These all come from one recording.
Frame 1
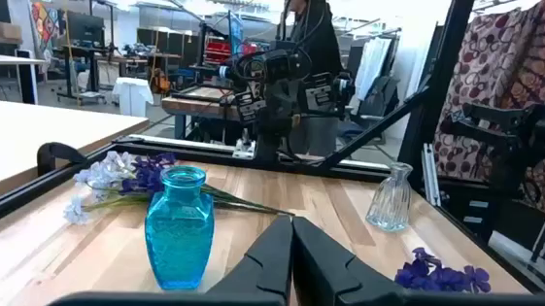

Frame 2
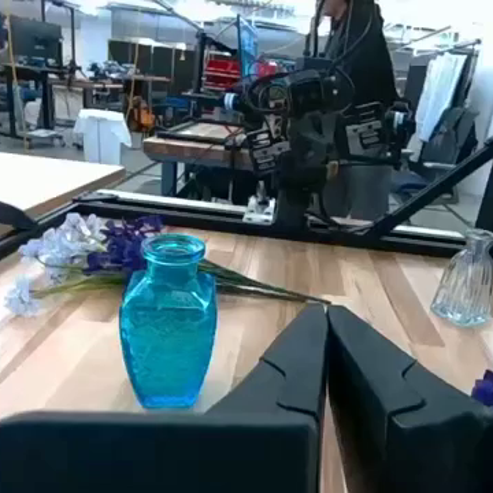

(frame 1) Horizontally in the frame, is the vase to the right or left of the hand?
left
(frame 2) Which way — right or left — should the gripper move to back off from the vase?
right
